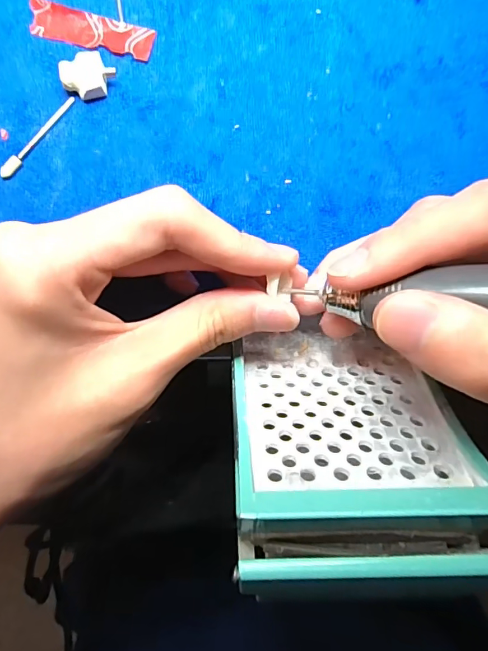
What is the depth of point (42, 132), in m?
0.20
